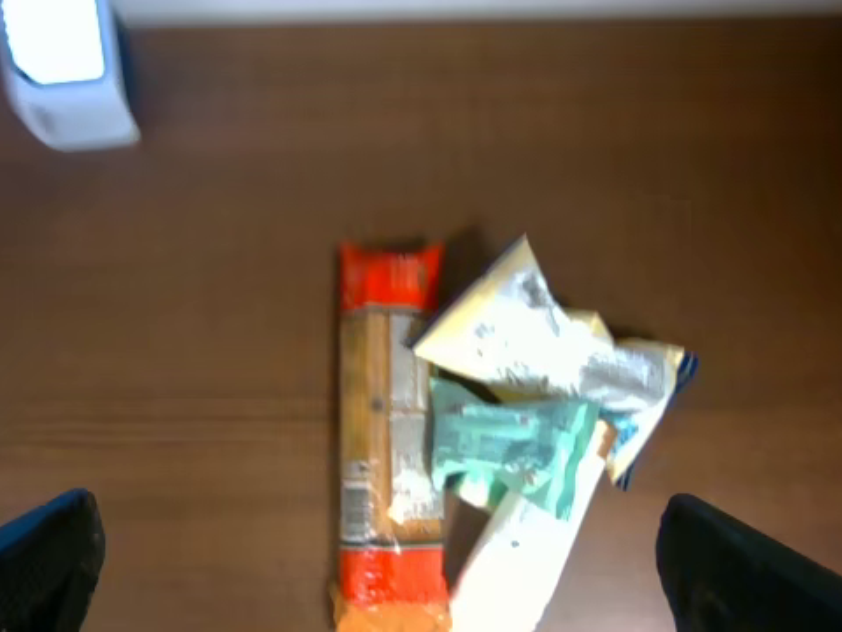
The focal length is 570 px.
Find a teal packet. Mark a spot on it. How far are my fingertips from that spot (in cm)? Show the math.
Where the fingertips would meet: at (376, 523), depth ≈ 9.5 cm
Teal packet: at (513, 446), depth ≈ 40.0 cm
Ahead = object depth − fingertip depth = 40.0 − 9.5 = 30.5 cm
Right of the fingertips ≈ 9.6 cm
Down from the fingertips ≈ 5.9 cm
Straight-line distance = √(ahead² + right² + down²) = √(30.5² + 9.6² + 5.9²) = 32.5 cm
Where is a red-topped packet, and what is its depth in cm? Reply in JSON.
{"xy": [392, 597], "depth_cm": 41.2}
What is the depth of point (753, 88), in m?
0.590
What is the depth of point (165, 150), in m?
0.547
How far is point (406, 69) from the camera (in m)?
0.581
